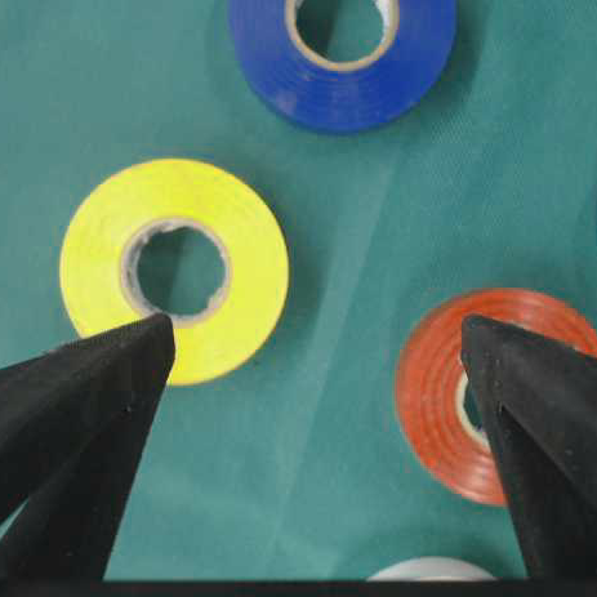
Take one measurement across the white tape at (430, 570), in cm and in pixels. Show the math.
Physical size ~ 3.5 cm
Edges: (383, 568), (484, 568)
Size in the image = 484 - 383 = 101 px
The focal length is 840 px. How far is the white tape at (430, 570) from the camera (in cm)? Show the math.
Distance = focal length * physical size / size in the image = 840 * 3.5 / 101 = 29.1 cm
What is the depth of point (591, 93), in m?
0.29
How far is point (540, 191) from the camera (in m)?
0.29
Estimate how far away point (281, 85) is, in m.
0.26
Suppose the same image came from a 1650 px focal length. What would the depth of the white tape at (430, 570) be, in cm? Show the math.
Distance = focal length * physical size / size in the image = 1650 * 3.5 / 101 = 57.2 cm
